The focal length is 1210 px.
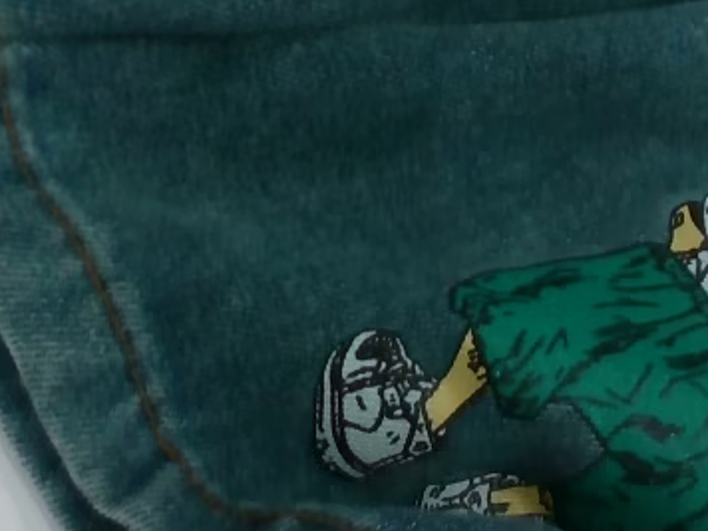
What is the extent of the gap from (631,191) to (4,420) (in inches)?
4.85

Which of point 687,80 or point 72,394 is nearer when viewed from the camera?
point 72,394

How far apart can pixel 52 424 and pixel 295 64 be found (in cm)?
7.1

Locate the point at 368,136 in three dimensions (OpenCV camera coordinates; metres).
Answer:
(0.003, -0.022, 0.209)

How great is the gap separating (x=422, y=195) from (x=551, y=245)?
0.03m

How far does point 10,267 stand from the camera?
0.18m

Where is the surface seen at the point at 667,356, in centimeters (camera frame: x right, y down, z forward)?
(5.7, 1.7, 22.3)

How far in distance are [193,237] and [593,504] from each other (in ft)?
0.27

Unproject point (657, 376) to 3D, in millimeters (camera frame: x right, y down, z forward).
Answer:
(54, 20, 221)

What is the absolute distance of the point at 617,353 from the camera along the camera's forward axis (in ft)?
0.72

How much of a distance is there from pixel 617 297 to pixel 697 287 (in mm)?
18

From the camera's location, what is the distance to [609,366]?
0.716 feet

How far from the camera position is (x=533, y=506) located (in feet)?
0.69

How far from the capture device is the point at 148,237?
19.0 cm

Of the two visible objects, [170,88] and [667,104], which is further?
[667,104]

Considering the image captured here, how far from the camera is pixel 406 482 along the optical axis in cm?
20.2

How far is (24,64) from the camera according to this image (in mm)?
185

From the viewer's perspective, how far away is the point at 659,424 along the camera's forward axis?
21.7 centimetres

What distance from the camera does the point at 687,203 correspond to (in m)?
0.24

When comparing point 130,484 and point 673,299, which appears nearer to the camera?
point 130,484
